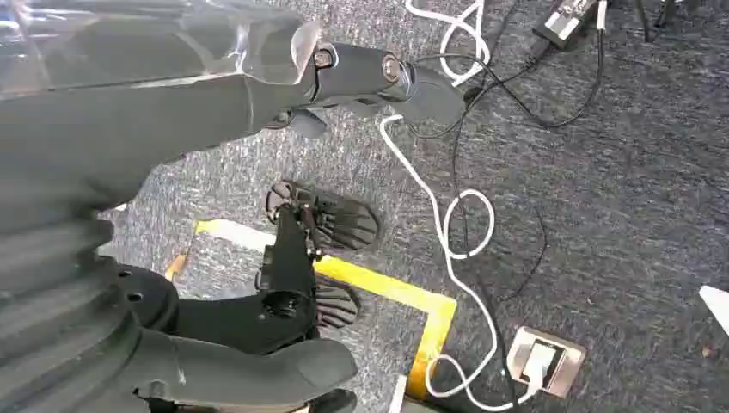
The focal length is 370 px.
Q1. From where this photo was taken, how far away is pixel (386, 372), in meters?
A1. About 0.818 m from the camera.

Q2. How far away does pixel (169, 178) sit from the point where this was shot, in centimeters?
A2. 87.6 cm or so.

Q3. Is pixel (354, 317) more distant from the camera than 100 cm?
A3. No.

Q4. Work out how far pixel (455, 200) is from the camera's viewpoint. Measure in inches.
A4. Estimated at 26.9 in.

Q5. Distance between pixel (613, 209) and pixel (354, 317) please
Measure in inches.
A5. roughly 20.5 in

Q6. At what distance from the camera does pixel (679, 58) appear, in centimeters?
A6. 54.3 cm.

